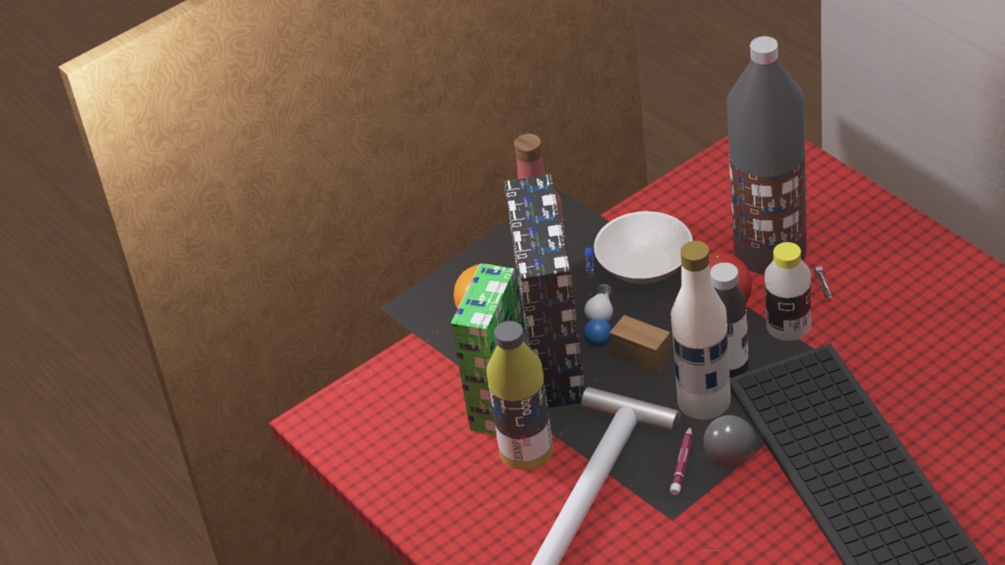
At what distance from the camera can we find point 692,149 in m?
4.00

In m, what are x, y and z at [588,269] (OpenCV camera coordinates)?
(0.104, -0.016, 2.537)

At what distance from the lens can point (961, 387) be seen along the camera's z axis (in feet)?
7.70

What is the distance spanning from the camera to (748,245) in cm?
249.1

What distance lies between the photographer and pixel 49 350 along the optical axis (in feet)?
12.42

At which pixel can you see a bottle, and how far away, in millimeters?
(766, 158), 2387 millimeters

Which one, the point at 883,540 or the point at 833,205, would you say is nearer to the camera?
the point at 883,540

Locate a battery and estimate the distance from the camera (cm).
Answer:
[590,262], 254.5 cm

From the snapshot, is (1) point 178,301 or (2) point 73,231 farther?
(2) point 73,231

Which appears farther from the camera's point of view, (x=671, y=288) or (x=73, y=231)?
(x=73, y=231)

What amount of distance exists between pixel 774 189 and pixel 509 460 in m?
0.44

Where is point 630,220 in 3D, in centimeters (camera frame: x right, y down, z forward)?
(15.6, -7.5, 256.7)

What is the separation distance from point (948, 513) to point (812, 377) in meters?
0.24

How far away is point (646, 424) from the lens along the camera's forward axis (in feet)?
7.68

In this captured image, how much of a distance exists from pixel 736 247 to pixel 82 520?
1.44 m

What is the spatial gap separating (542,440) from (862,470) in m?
0.35

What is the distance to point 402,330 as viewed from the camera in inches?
114.91

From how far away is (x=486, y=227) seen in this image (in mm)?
2923

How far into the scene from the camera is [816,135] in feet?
13.08
